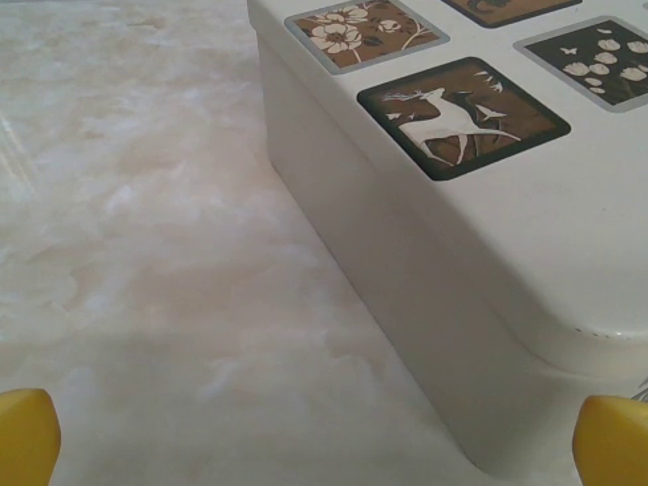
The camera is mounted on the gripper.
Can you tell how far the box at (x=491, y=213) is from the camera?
0.108 meters
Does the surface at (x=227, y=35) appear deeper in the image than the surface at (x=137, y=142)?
yep
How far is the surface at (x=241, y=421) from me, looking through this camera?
0.166 meters
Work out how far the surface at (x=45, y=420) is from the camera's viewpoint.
0.091 meters
